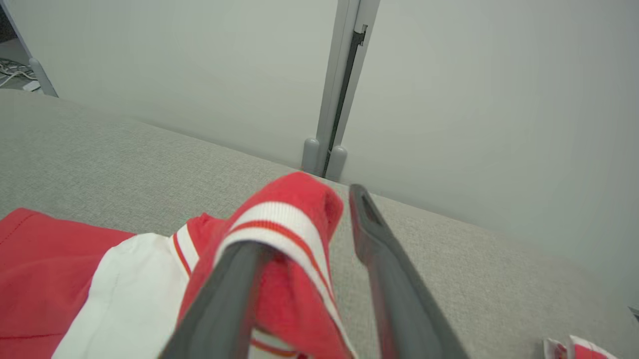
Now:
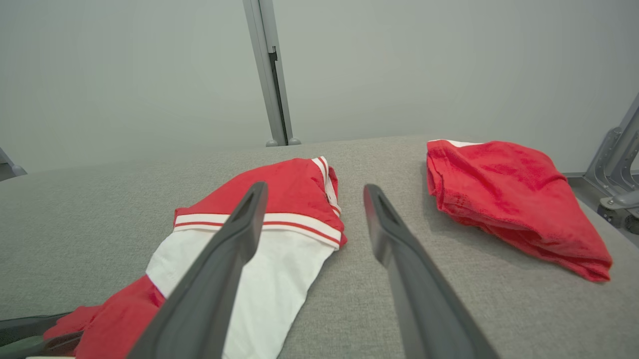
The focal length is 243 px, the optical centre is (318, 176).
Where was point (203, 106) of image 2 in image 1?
[246, 69]
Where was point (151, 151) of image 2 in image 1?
[174, 96]
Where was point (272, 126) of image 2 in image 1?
[320, 122]
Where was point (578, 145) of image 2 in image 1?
out of view
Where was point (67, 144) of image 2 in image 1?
[88, 55]
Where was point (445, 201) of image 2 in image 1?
out of view
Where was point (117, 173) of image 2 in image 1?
[97, 149]
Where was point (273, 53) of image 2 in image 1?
[361, 33]
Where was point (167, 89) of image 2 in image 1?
[209, 32]
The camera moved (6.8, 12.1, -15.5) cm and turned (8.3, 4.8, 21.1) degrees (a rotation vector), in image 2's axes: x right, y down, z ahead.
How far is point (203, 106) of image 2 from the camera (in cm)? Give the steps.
Match in image 1: (246, 69)
Lens distortion: small
Corrected for the turn = (246, 69) rotated by (-8.3, -4.8, -21.1) degrees = (200, 141)
Shift in y = 141 - 106 = 35 px
Pixels from centre = 141 - 176 = -35 px
Depth = (focal length · move down - pixels from centre · move ahead) / shift = (243 · 12.1 - (-35) · (-15.5)) / 35 = (2940.3 - 542.5) / 35 = 2397.8 / 35 = 68.5 cm
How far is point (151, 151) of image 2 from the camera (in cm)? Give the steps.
Match in image 1: (174, 96)
Lens distortion: small
Corrected for the turn = (174, 96) rotated by (-8.3, -4.8, -21.1) degrees = (135, 191)
Shift in y = 191 - 151 = 40 px
Pixels from centre = 191 - 176 = 15 px
Depth = (focal length · move down - pixels from centre · move ahead) / shift = (243 · 12.1 - 15 · (-15.5)) / 40 = (2940.3 - (-232.5)) / 40 = 3172.8 / 40 = 79.3 cm
